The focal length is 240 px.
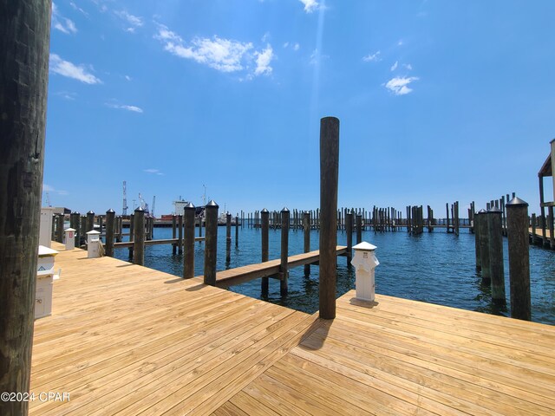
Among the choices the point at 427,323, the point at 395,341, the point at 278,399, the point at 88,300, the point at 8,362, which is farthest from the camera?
the point at 88,300

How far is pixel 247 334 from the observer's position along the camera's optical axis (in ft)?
8.92

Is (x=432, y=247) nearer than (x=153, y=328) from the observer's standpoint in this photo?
No

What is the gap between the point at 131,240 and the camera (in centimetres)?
1662

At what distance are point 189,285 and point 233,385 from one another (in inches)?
126

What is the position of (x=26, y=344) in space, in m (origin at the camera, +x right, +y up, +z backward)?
(-1.08, -0.59, -1.04)

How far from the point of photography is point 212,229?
16.4 feet

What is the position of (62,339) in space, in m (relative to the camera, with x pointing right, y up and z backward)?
(-2.31, -1.41, -2.59)

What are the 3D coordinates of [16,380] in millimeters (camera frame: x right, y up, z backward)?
(-1080, -717, -999)

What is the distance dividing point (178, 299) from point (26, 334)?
3.08 meters

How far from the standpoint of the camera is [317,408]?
1638 millimetres

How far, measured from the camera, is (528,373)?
2068 millimetres

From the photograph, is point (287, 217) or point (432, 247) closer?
point (287, 217)

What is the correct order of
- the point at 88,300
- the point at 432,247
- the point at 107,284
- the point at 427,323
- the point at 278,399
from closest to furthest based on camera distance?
the point at 278,399, the point at 427,323, the point at 88,300, the point at 107,284, the point at 432,247

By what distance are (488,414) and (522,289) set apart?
3.00 metres

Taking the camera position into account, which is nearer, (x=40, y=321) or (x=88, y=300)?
(x=40, y=321)

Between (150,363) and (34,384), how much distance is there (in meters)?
0.80

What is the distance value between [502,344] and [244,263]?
12.8 m

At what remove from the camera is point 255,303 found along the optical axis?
3.72 m

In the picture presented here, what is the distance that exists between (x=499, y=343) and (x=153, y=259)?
55.6 ft

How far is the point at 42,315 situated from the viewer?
3.14m

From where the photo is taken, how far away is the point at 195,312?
11.1 ft

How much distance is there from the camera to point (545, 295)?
793 cm
